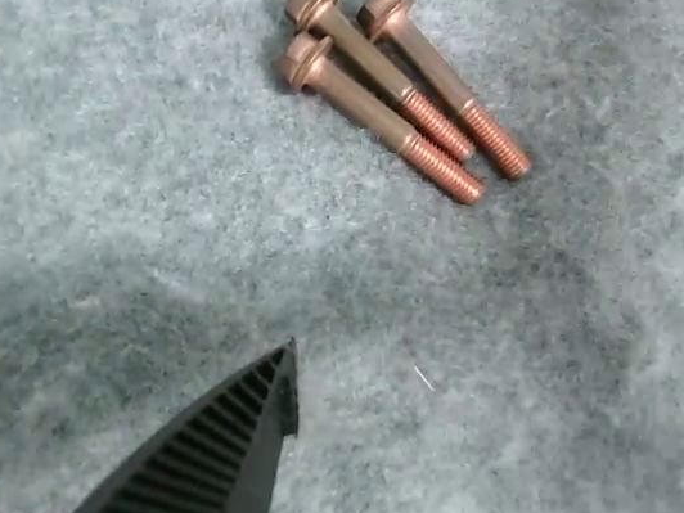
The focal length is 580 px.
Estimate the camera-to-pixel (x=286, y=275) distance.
6.8 in
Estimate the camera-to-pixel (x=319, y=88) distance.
7.2 in
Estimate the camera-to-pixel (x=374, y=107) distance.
7.2 in
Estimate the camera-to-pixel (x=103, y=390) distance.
6.2 in
